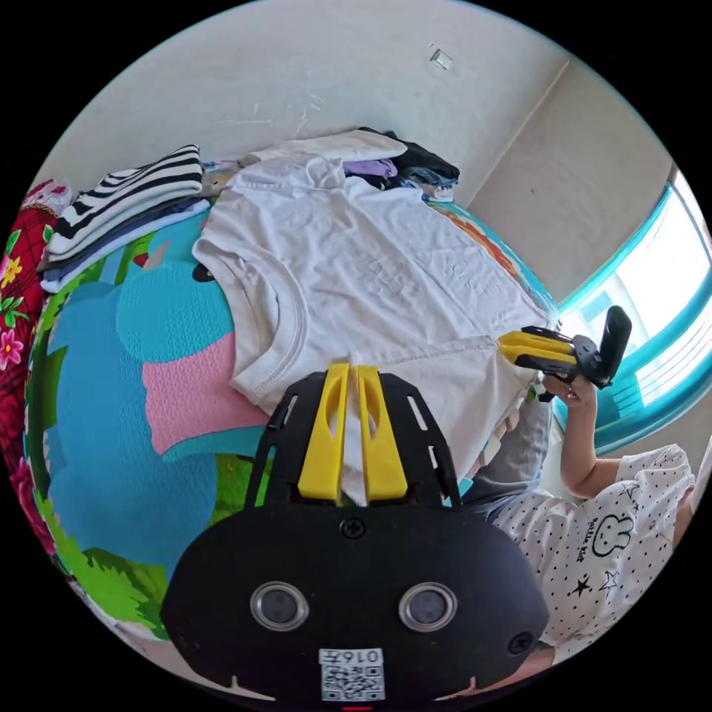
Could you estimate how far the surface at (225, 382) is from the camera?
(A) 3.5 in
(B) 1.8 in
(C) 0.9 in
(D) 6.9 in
(D)
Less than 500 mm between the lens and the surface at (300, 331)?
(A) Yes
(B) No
(A)
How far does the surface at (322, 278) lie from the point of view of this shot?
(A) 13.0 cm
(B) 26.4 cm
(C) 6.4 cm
(B)
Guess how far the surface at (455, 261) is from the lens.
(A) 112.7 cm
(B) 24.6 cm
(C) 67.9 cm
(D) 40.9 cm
(D)
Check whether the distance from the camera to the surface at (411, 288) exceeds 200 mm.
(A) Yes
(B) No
(A)
